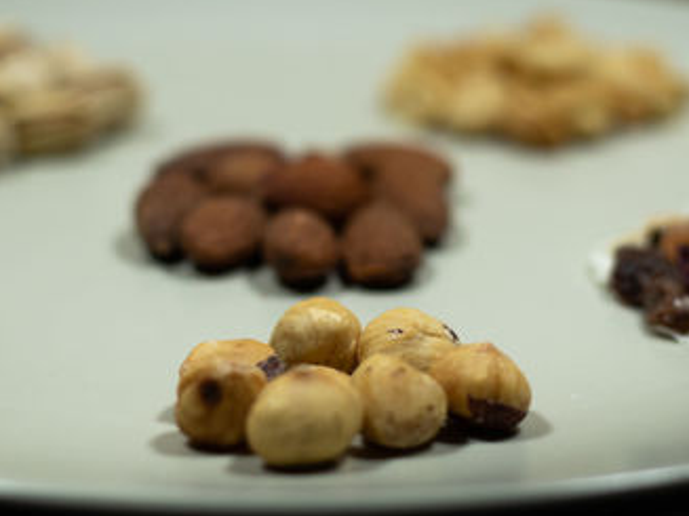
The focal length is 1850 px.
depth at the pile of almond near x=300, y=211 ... 285 mm
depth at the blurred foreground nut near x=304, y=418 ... 218 mm
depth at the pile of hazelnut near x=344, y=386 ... 224 mm
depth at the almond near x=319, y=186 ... 287 mm
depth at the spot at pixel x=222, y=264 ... 279 mm
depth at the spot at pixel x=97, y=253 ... 289 mm
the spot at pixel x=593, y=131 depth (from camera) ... 343 mm
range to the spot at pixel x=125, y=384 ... 245 mm
